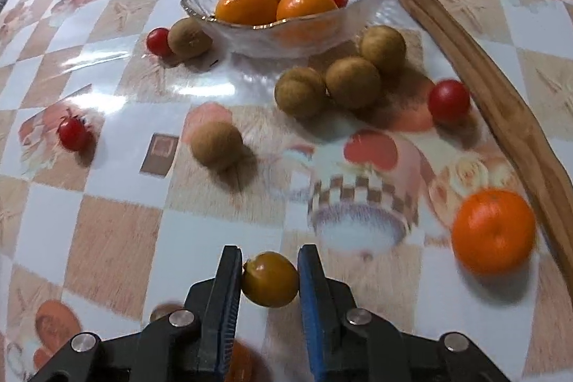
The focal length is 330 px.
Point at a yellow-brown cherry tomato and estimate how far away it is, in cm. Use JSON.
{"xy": [271, 280], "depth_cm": 11.2}
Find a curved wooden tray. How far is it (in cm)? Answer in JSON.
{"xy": [535, 152], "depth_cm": 12.0}
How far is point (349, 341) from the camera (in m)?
0.072
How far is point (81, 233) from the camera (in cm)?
17.7
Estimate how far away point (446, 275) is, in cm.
12.7
